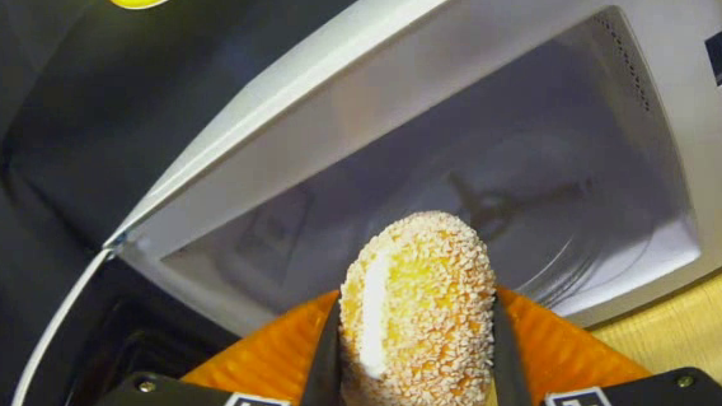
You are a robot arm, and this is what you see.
Depth comparison of the bun at (x=416, y=346) and the surface at (x=225, y=91): the farther is the surface at (x=225, y=91).
Between the surface at (x=310, y=360) and the surface at (x=576, y=392), the one that comes first in depth is the surface at (x=576, y=392).
Of the surface at (x=206, y=390) and the surface at (x=123, y=195), the camera is closer to the surface at (x=206, y=390).
Looking through the camera, the surface at (x=604, y=392) is about 68 millimeters away.
The straight-line distance between the bun at (x=416, y=346) and the surface at (x=498, y=308) is 32 millimeters.
In camera coordinates, the surface at (x=498, y=308) has a depth of 124 millimeters.
